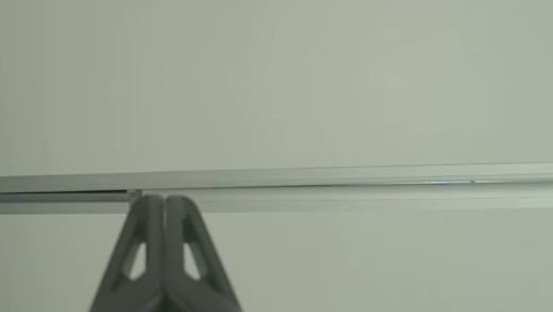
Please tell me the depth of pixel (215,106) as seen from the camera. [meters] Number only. 0.709
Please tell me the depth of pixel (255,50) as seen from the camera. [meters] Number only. 0.687
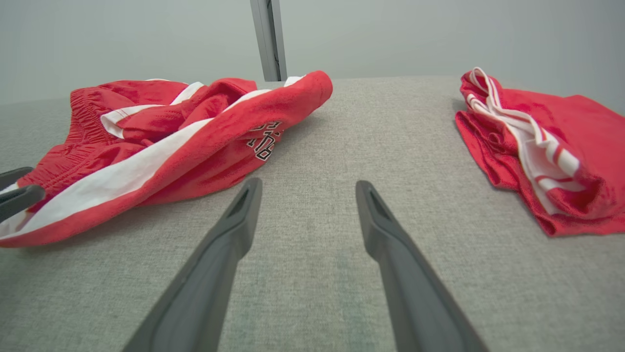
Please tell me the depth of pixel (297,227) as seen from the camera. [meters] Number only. 0.157
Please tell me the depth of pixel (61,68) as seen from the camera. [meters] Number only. 0.633
